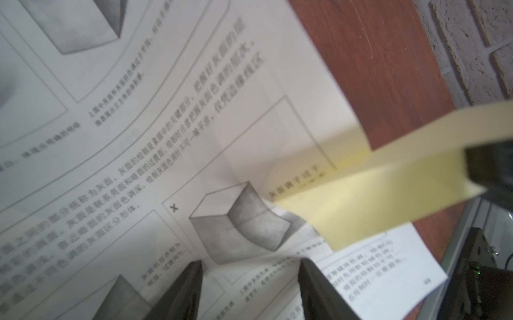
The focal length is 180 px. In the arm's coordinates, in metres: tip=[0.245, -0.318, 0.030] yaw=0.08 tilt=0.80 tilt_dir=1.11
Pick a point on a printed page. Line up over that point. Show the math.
Printed page: pixel (139, 138)
Spot straight below the gripper: (249, 260)
Gap right in the picture ~ -0.058 m
Gap up in the picture ~ 0.060 m
Picture right, in the arm's axes = (cos(yaw), sin(yaw)) = (cos(0.08), sin(0.08)) = (0.997, 0.080)
Picture up, in the arm's axes = (-sin(yaw), cos(yaw)) = (-0.080, 0.997)
Move = gap right * picture right + gap up * picture up = -0.058 * (0.997, 0.080) + 0.060 * (-0.080, 0.997) = (-0.063, 0.055) m
New position = tip + move = (0.245, -0.318) + (-0.063, 0.055) = (0.182, -0.263) m
Distance to move = sqrt((-0.063)**2 + 0.055**2) = 0.084 m
Lined up already (within 0.02 m)? 0.084 >= 0.02, so no
